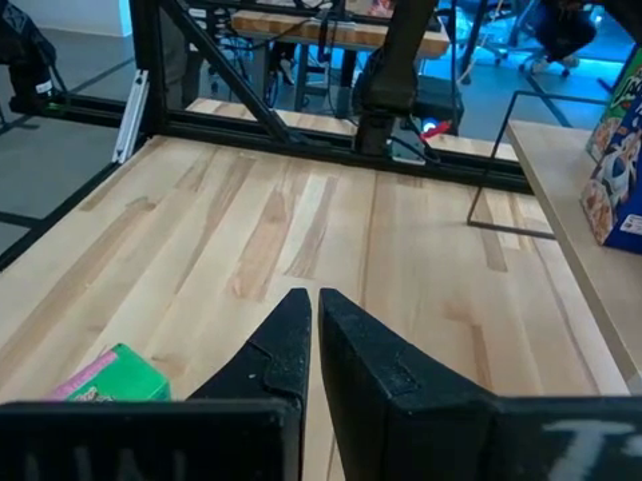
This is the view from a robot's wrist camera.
How far is it from the spot at pixel <538, 362> over to the spot at pixel <542, 155> (millimeters)? No need to be exact. Digits only. -> 202
How far is it from the spot at pixel <591, 249> over to the spot at pixel <440, 43> (millimeters)? No need to be exact. Digits only. -> 1503
How far is it from the spot at pixel <10, 55> over to the spot at pixel <282, 374> (millimeters)? No need to be exact. Digits only. -> 866
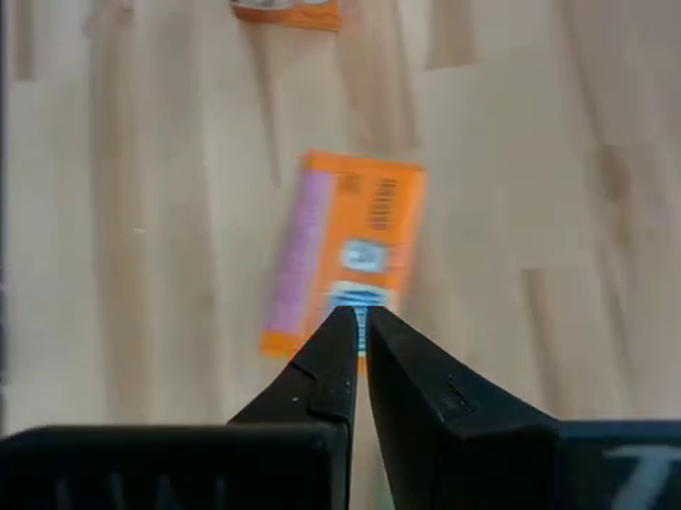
How far is it from the spot at pixel <602, 131> over to the spot at pixel <653, 200> (millimeters)? No need to be exact. Digits only. -> 49
How far is it from the spot at pixel <365, 91> over to the spot at pixel <108, 57> (millimeters)? No need to be exact. Digits only. -> 179
How far is it from the spot at pixel <390, 104> over to the spot at pixel <548, 306> (millimeters)? No need to be exact. Digits only. -> 151
